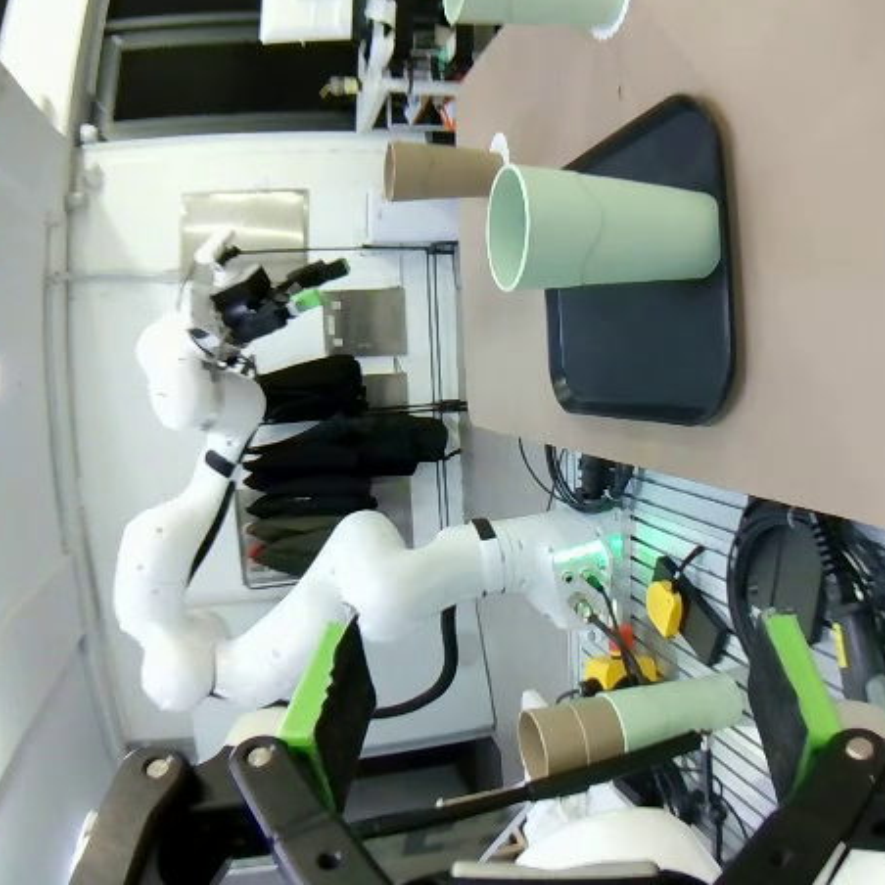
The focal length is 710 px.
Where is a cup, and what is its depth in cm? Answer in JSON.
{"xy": [562, 228], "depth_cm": 44.0}
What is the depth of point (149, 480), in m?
3.712
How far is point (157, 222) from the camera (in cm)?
360.1
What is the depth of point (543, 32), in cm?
76.5
